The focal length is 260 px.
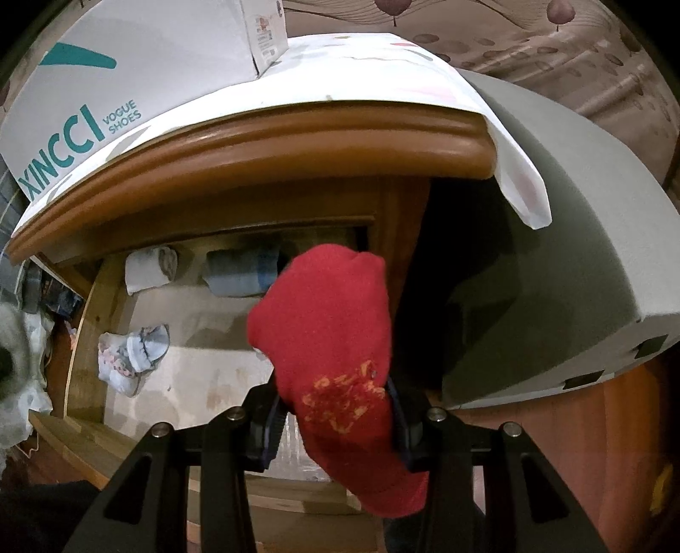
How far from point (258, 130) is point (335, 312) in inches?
2.82

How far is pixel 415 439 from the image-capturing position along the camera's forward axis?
68mm

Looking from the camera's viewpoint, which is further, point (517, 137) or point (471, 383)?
point (471, 383)

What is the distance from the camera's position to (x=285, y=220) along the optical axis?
154mm

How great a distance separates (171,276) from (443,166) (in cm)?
34.5

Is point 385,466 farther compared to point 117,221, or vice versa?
point 117,221

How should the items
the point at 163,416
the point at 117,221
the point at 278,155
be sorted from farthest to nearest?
the point at 163,416
the point at 117,221
the point at 278,155

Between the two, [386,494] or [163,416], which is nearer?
[386,494]

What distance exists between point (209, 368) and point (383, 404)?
0.23 m

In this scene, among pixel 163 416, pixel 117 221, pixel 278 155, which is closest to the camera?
pixel 278 155

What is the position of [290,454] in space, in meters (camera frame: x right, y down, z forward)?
(-0.042, 0.149, 0.207)

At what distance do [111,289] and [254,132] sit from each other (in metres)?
0.36

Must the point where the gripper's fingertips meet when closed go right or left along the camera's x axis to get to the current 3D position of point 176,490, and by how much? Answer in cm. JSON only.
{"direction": "left", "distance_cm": 4.6}

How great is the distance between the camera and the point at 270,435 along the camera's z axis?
72 millimetres

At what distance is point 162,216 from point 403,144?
0.15 metres

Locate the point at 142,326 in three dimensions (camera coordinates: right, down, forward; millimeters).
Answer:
(-264, 45, 283)

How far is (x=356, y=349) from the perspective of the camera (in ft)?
0.29

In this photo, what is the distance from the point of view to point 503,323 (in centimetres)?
19.9

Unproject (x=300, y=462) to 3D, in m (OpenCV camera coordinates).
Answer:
(-0.032, 0.155, 0.201)

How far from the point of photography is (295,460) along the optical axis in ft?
0.67

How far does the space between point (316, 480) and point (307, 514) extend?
0.07 m

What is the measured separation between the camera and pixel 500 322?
20.4 centimetres

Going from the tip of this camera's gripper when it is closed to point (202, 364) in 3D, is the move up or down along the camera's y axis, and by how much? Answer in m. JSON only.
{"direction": "down", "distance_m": 0.042}

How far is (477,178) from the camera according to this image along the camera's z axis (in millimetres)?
87

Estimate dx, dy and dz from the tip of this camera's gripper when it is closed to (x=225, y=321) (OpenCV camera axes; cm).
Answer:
(-12.7, -0.4, 15.1)

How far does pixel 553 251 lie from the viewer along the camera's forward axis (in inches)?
5.09

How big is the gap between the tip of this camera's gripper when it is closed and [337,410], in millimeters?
47
